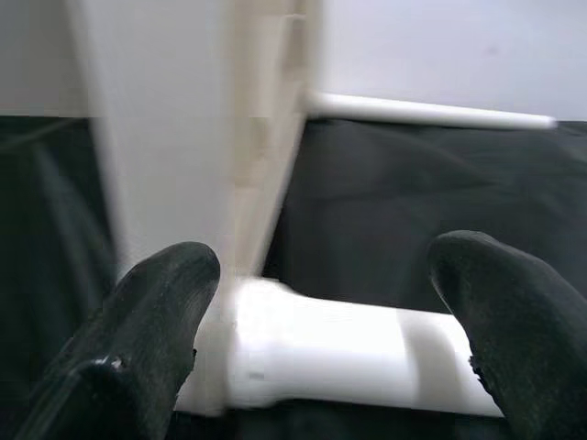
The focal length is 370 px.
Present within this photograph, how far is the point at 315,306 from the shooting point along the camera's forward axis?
0.141m

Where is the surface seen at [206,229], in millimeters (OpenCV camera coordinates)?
(-26, 5, 112)

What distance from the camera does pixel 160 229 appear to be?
11.4 cm

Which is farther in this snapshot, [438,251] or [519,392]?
[438,251]

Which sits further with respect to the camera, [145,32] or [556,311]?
[145,32]

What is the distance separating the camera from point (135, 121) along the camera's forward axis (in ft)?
0.326

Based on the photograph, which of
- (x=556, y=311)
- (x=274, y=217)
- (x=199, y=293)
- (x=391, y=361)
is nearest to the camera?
(x=556, y=311)

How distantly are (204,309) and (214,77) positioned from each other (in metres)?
0.059

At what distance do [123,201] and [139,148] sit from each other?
19 millimetres

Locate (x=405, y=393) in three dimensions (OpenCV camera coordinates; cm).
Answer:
(3.8, 6.0, 12.4)

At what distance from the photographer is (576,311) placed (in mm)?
61

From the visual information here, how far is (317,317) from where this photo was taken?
5.38 inches

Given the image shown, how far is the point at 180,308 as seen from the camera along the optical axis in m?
0.076

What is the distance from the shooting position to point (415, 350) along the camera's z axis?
0.126 meters

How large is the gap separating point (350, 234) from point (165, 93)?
6.03 inches

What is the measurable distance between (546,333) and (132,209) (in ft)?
0.348

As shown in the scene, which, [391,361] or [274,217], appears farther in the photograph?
[274,217]

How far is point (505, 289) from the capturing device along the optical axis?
0.072 m

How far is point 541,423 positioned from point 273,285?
4.05 inches

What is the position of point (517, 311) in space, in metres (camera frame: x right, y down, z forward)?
(0.041, 0.018, 0.068)

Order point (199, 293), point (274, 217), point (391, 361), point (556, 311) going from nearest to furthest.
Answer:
point (556, 311) < point (199, 293) < point (391, 361) < point (274, 217)

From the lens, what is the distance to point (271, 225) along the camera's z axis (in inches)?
9.26

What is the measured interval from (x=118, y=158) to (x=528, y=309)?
10.4cm
